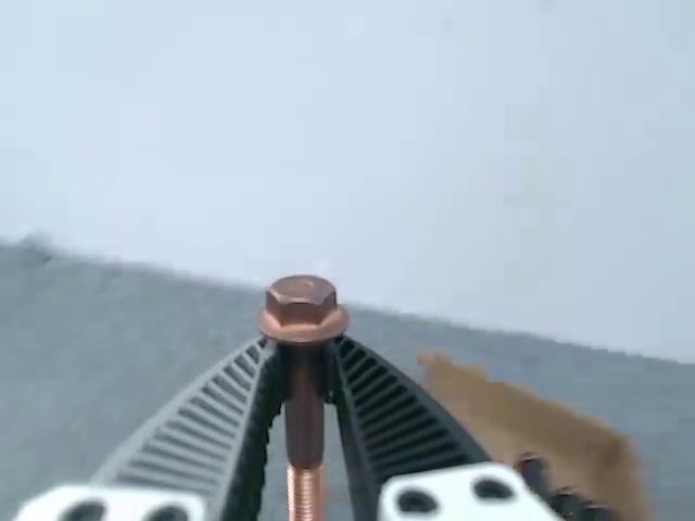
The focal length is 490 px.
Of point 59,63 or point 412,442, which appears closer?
point 412,442

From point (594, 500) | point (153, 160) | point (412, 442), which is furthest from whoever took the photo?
point (153, 160)

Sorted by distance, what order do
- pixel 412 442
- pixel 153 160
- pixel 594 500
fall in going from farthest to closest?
pixel 153 160 > pixel 594 500 > pixel 412 442

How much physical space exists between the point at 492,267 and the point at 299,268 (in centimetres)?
20.8

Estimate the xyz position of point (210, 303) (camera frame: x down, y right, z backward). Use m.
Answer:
(0.035, -0.115, -0.418)

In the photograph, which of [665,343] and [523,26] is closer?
[523,26]

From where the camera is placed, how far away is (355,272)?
0.523 m

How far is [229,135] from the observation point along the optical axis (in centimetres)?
45.7

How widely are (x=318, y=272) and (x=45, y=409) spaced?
0.285 meters

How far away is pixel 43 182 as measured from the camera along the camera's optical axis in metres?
0.475

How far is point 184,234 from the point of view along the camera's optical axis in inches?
19.78

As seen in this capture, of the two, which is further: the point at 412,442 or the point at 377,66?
the point at 377,66

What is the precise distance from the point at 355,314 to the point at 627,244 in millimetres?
296

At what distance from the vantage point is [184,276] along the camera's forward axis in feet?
1.464

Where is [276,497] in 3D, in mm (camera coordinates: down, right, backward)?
(131, -38, -275)

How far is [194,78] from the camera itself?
1.420ft

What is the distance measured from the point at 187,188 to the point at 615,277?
461mm

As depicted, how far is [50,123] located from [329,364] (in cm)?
45.1

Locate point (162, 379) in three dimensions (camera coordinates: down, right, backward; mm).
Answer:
(79, -124, -334)

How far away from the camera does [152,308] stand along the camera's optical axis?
0.398 meters

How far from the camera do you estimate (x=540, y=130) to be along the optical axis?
45.6 centimetres

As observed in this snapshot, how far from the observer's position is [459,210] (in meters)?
0.495

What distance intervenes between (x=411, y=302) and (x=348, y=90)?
23.2cm
